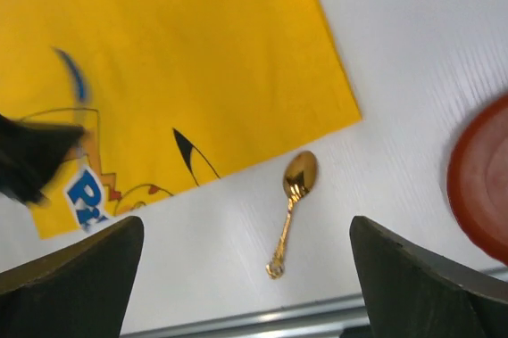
[INFO] remaining stroke from the fingertips to the gold spoon located at (293, 201): 150 millimetres
[INFO] the gold spoon located at (293, 201) sideways correction: 48 millimetres to the right
